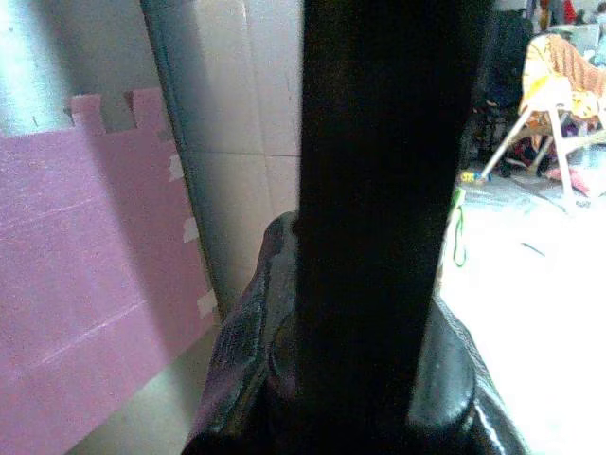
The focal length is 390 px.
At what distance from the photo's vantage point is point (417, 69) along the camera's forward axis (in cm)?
4.8

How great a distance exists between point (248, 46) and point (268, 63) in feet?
0.143

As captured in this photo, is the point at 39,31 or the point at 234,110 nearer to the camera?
the point at 39,31

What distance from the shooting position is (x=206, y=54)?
637mm

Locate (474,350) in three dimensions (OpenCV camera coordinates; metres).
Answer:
(0.030, 0.021, 0.067)

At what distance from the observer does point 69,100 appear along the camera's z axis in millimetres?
458

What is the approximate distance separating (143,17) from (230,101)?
0.171m

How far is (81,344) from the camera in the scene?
48.6cm

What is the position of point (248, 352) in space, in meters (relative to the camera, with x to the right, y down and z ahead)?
(-0.009, 0.020, 0.061)

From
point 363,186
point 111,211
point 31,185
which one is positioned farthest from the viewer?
point 111,211

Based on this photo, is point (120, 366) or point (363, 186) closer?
point (363, 186)

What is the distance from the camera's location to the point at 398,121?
0.050 m

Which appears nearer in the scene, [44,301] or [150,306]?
[44,301]

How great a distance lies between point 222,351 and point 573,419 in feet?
3.919

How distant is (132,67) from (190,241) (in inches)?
10.73

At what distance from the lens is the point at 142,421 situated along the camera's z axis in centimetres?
58.6

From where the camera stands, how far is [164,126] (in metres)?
0.583

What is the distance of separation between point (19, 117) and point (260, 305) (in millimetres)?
476

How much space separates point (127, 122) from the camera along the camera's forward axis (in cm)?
52.7

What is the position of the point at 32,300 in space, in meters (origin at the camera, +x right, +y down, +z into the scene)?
(-0.306, 0.082, 0.432)

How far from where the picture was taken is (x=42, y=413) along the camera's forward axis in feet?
1.474

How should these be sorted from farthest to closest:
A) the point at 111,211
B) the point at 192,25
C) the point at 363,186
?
the point at 192,25
the point at 111,211
the point at 363,186

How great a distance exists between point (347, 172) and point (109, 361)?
0.573 meters
